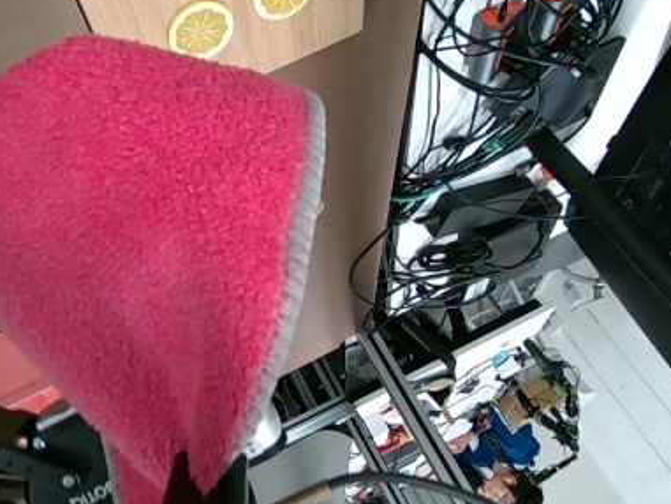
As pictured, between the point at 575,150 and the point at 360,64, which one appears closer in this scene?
the point at 360,64

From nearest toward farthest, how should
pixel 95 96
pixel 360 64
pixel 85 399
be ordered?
pixel 85 399 → pixel 95 96 → pixel 360 64

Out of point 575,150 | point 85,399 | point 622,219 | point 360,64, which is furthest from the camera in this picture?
point 575,150

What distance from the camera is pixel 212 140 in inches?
7.28

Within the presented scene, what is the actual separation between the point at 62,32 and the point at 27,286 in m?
0.330

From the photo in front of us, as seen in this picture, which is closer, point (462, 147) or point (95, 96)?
point (95, 96)

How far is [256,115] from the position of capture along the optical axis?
0.618ft

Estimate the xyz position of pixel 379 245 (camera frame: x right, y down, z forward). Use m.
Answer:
(0.064, -0.010, 1.055)

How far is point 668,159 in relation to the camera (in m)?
0.868

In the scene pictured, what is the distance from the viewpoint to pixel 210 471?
0.145 m

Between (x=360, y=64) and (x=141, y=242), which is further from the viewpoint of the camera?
(x=360, y=64)

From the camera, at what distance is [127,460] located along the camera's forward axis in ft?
0.570

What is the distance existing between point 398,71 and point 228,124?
1.855ft

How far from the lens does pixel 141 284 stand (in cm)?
17.3

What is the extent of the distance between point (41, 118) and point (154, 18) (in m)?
0.308

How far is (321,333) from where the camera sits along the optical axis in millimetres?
1215

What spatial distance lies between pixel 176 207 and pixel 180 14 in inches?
13.76

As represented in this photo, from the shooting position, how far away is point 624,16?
34.75 inches

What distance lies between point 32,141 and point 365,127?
602 millimetres

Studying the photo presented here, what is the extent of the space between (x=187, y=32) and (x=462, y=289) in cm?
98.0

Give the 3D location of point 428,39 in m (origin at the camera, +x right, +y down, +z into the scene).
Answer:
(0.094, -0.219, 0.714)

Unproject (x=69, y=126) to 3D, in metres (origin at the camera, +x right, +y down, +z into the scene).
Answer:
(-0.079, -0.037, 0.193)

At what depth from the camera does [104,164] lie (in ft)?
0.617
